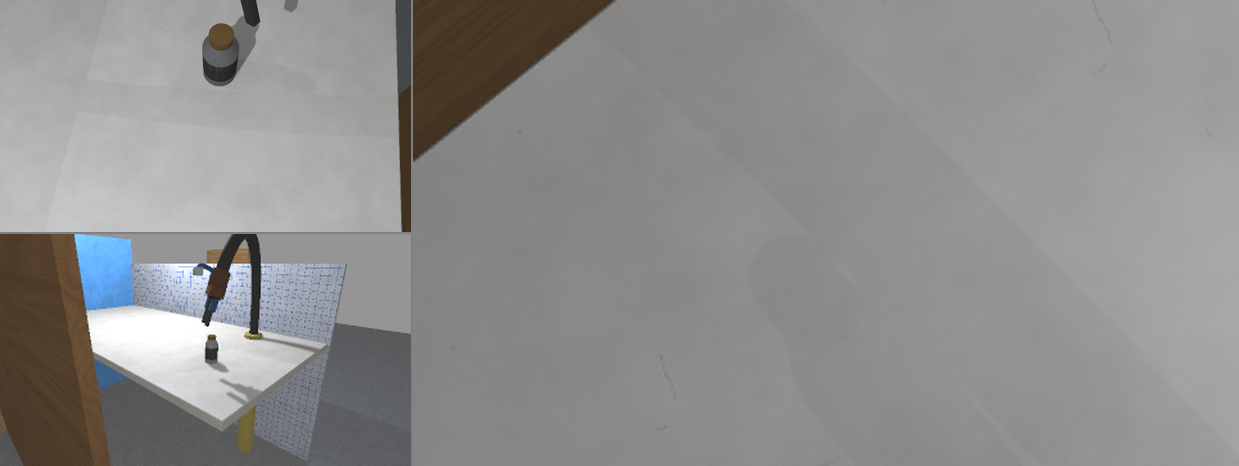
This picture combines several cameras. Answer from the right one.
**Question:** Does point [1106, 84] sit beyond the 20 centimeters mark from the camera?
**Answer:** yes

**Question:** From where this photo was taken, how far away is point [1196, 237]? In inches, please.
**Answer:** about 11.7 inches

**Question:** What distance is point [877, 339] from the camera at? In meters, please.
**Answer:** about 0.296 meters

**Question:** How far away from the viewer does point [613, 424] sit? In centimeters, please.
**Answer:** about 29.6 centimeters

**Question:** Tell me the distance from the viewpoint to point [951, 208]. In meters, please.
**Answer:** about 0.304 meters

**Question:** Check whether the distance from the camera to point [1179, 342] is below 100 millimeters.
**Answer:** no

